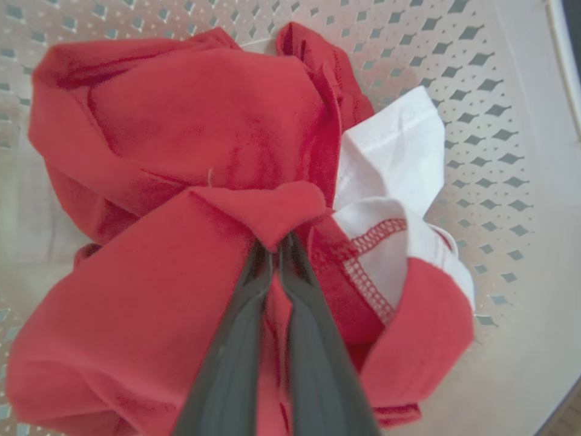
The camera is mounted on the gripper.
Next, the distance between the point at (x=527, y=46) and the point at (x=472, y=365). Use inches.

5.7 inches

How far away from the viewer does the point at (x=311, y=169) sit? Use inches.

6.2 inches

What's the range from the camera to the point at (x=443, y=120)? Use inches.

6.6 inches

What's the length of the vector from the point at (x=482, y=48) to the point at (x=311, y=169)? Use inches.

3.7 inches

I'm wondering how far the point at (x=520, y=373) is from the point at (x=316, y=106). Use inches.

6.2 inches

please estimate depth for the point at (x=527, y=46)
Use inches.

4.8 inches

